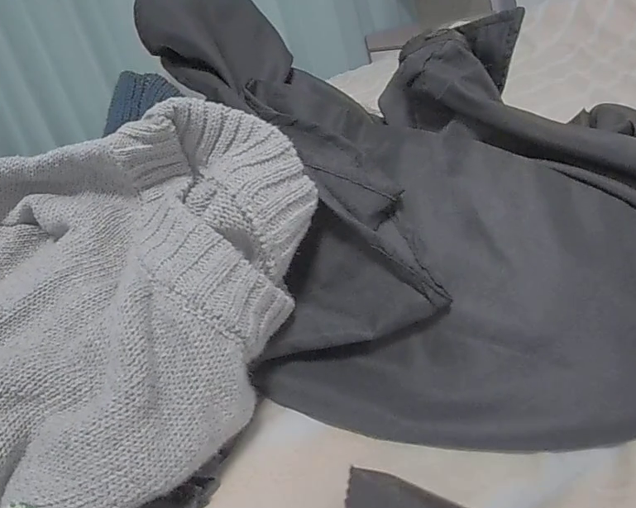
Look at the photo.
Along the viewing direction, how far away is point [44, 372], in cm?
13.0
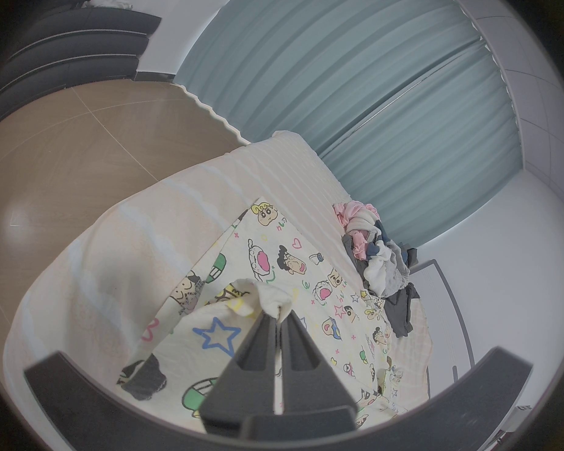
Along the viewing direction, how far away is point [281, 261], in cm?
23.9
